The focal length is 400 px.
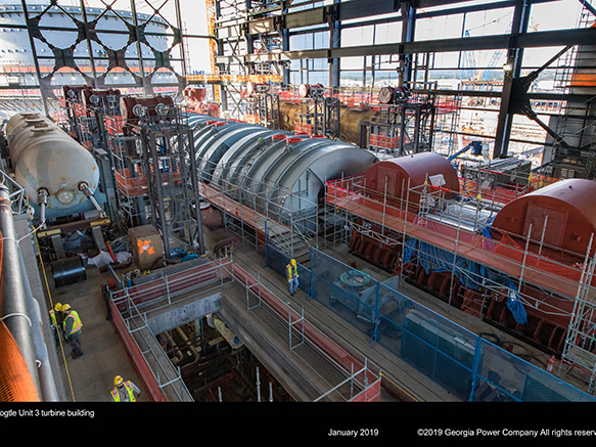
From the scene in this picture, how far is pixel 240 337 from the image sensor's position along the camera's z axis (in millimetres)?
12613

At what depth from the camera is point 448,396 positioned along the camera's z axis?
9632 millimetres

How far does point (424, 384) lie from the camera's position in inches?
394

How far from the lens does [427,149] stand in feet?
80.9

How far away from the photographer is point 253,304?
12996 mm

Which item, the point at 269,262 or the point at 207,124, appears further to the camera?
the point at 207,124

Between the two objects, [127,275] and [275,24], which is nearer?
[127,275]

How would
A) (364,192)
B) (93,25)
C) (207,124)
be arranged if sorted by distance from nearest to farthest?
(364,192), (207,124), (93,25)

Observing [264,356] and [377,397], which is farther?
[264,356]

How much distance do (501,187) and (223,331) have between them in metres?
12.6

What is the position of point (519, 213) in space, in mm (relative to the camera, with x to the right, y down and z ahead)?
(6245, -286, 11091)

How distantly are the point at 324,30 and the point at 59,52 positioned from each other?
72.5 ft

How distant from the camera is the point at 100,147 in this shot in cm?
2147

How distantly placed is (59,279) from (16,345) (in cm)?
1437

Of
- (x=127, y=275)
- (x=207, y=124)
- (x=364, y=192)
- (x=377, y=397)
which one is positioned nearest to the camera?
(x=377, y=397)

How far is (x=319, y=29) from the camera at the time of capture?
35280 mm

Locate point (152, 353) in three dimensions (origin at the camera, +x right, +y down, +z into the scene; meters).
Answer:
(-3.83, 3.44, 10.64)

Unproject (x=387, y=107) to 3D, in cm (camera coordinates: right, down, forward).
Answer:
(586, -751, 2583)

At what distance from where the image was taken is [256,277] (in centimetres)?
1516

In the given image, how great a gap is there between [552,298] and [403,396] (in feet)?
16.3

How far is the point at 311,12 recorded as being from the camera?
32985mm

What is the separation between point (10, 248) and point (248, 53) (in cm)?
4385

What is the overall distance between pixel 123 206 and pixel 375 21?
910 inches
